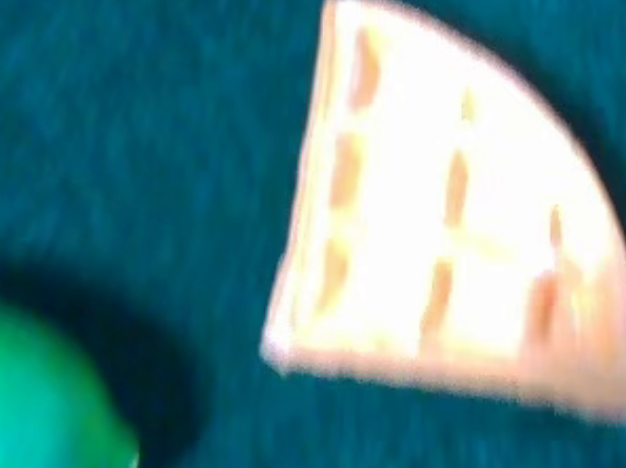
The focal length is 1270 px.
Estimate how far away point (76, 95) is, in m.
0.30
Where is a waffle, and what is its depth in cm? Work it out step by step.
Location: (458, 260)
Endpoints: (299, 179), (617, 227)
Size in pixels = sqrt((617 - 299)^2 + (227 - 179)^2) = 322 px
Real size: about 7.2 cm
Distance = focal length * real size / size in pixels = 1270 * 7.2 / 322 = 28.4 cm
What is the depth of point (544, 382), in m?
0.29
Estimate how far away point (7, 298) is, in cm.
29.7
